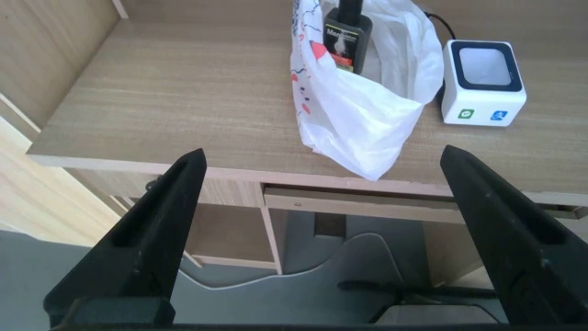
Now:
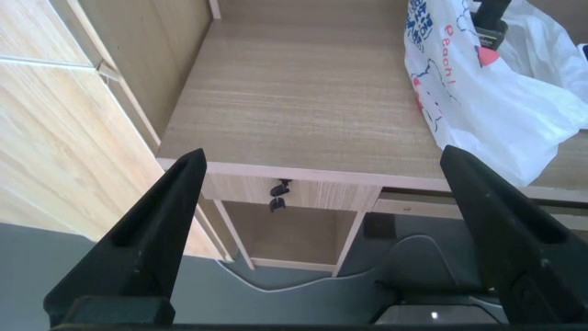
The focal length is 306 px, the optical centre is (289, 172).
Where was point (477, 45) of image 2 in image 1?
[313, 40]
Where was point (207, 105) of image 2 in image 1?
[91, 102]
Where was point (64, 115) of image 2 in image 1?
out of view
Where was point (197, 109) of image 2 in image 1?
[80, 107]
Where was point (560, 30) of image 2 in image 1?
[429, 26]
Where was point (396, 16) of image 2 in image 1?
hidden
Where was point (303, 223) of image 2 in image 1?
[248, 221]
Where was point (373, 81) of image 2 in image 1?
[260, 78]
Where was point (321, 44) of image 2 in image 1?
[220, 42]
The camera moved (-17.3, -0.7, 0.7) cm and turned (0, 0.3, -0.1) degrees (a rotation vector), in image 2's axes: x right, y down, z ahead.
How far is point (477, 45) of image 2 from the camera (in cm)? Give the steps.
Same point in image 1: (313, 40)
Lens distortion: small
Corrected for the turn = (313, 40) rotated by (0, -0.3, 0.1) degrees = (312, 40)
Parallax in x = 312 - 477 = -165 px
Pixels from centre = 312 - 289 = 23 px
Depth = (focal length * move right - pixels from centre * move ahead) / parallax = (306 * (-17.3) - 23 * 0.7) / (-165) = (-5293.8 - 16.1) / (-165) = -5309.9 / (-165) = 32.2 cm
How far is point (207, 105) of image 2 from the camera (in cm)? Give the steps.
Same point in image 1: (91, 102)
Lens distortion: small
Corrected for the turn = (91, 102) rotated by (0, -0.3, 0.1) degrees = (89, 101)
Parallax in x = 89 - 207 = -118 px
Pixels from centre = 89 - 289 = -200 px
Depth = (focal length * move right - pixels from centre * move ahead) / parallax = (306 * (-17.3) - (-200) * 0.7) / (-118) = (-5293.8 - (-140)) / (-118) = -5153.8 / (-118) = 43.7 cm
